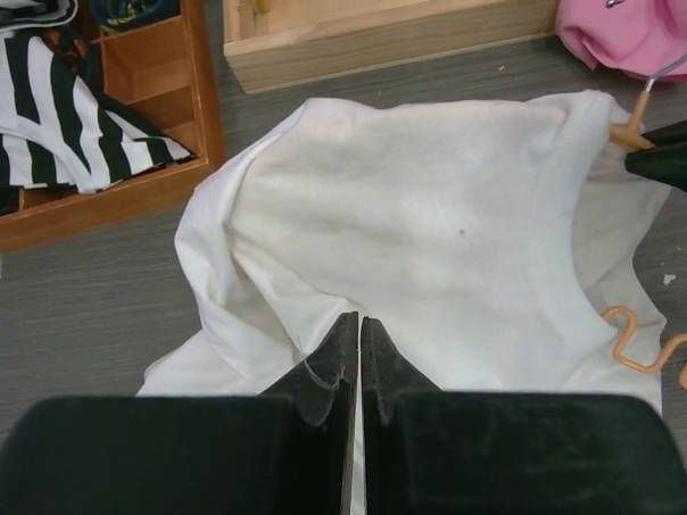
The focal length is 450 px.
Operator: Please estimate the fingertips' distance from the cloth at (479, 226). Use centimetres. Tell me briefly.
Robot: Approximately 13.0 centimetres.
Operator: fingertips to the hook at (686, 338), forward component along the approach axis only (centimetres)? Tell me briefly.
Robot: Still 8.6 centimetres.
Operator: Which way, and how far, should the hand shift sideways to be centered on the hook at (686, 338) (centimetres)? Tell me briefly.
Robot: About 23.5 centimetres to the right.
